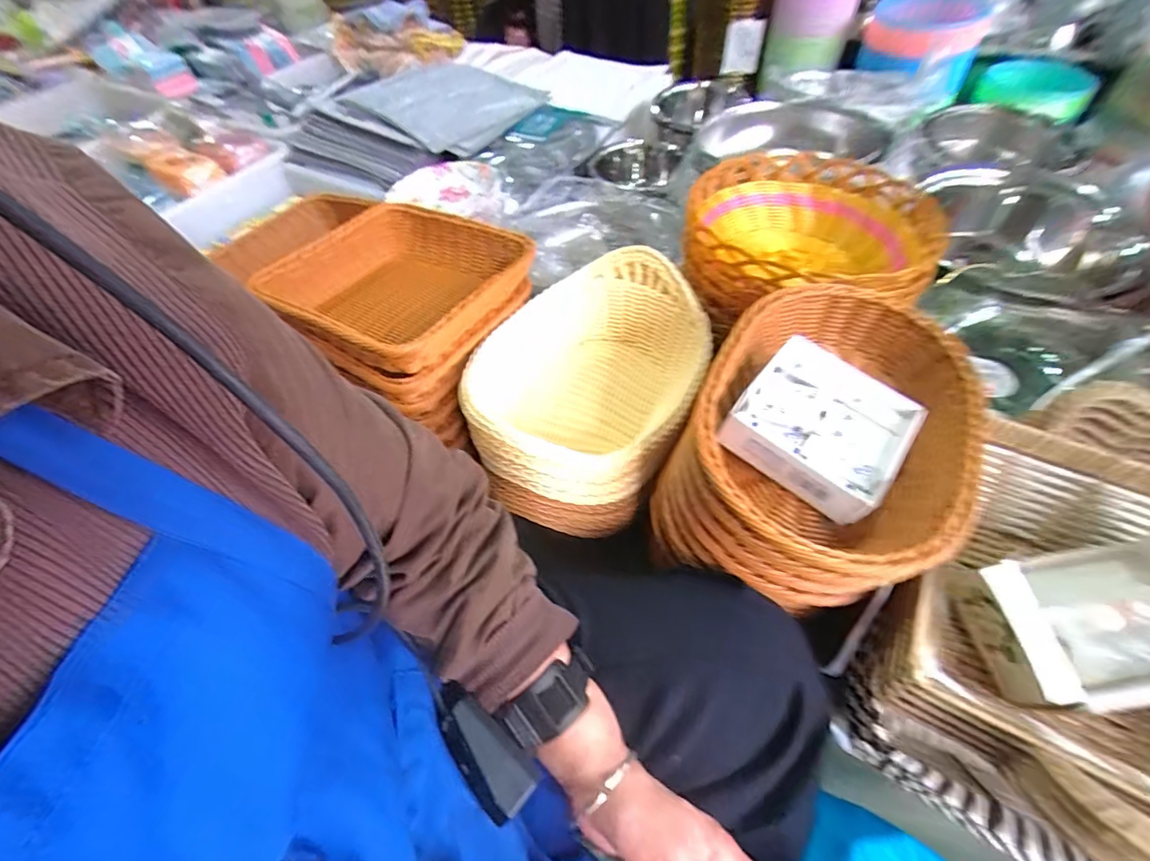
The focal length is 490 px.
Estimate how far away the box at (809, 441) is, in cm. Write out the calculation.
Opposite edges: (746, 386), (896, 477)
Physical size ≈ 14.1 cm
Size in the image = √((896 − 746)² + (477 − 386)²) = 175 px
Depth = focal length × physical size / size in the image = 490 × 14.1 / 175 = 39.5 cm
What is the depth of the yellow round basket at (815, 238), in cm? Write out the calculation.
Opposite edges: (681, 263), (948, 220)
Physical size ≈ 32.9 cm
Size in the image = √((948 − 681)² + (263 − 220)²) = 270 px
Depth = focal length × physical size / size in the image = 490 × 32.9 / 270 = 59.7 cm
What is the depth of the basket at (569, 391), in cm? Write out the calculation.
Opposite edges: (657, 250), (510, 512)
Physical size ≈ 33.5 cm
Size in the image = √((657 − 510)² + (512 − 250)²) = 300 px
Depth = focal length × physical size / size in the image = 490 × 33.5 / 300 = 54.7 cm
